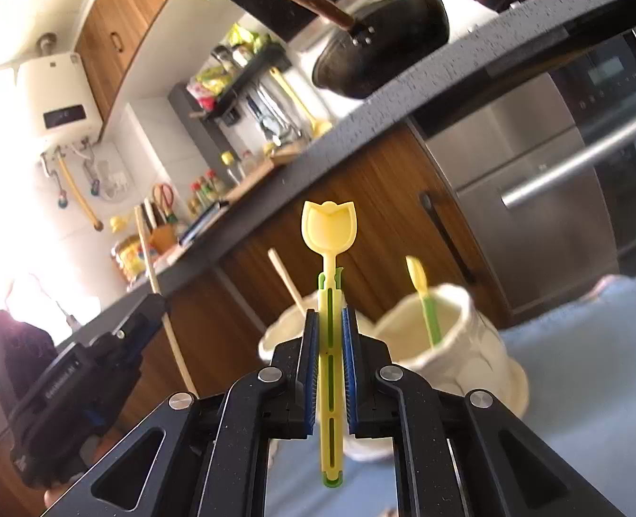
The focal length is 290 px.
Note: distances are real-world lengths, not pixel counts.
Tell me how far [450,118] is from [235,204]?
13.49 inches

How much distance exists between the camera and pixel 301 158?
385 millimetres

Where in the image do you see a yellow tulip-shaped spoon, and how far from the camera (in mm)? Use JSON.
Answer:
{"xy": [330, 229], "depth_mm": 128}

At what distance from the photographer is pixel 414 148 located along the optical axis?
13.43 inches

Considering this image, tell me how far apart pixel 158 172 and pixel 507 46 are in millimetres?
1127

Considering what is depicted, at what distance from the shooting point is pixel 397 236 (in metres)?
0.407

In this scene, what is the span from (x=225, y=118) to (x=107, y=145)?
0.585 meters

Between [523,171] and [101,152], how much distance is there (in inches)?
56.24

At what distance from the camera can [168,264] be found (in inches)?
20.76

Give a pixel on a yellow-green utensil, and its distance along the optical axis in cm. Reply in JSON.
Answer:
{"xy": [423, 298], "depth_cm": 20.0}

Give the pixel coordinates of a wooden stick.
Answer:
(287,281)

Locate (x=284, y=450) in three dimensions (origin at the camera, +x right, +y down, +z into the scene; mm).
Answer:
(-43, 236, 301)

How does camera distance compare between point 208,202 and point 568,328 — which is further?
point 208,202

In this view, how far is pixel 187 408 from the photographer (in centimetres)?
6.5

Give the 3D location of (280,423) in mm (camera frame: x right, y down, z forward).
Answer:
(-10, 43, 67)

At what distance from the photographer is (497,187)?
0.313 m

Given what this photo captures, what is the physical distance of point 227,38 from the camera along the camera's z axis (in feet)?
2.727

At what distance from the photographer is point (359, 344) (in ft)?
0.318

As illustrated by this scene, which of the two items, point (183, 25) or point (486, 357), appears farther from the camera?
point (183, 25)

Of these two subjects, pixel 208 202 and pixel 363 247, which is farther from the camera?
pixel 208 202
